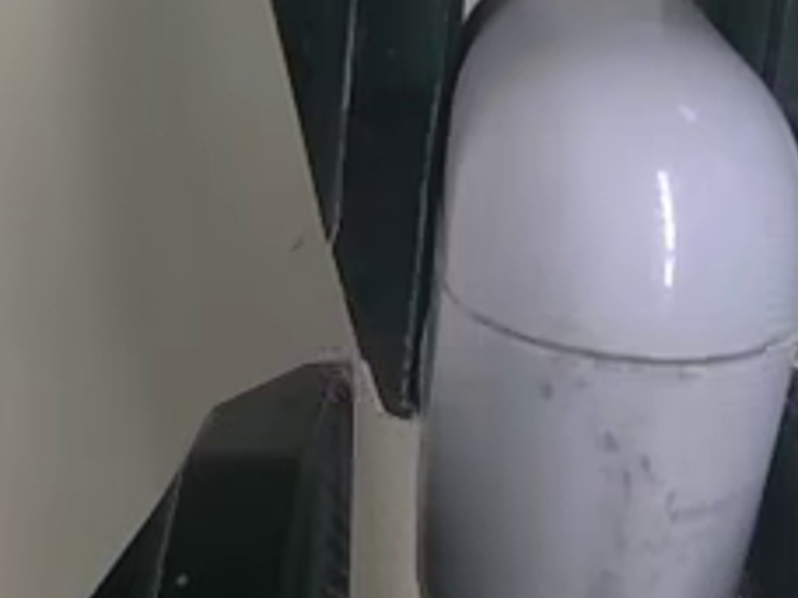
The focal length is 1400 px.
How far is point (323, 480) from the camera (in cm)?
6.9
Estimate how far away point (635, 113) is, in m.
0.072
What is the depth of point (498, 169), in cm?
7.3
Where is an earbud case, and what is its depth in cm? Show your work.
Position in the image: (600, 368)
Edge pixels: (430, 324), (792, 363)
Span in pixels = sqrt((792 - 430)^2 + (363 - 324)^2) = 364 px
Physical span: about 2.0 cm
Distance = focal length * physical span / span in pixels = 1400 * 2.0 / 364 = 7.7 cm
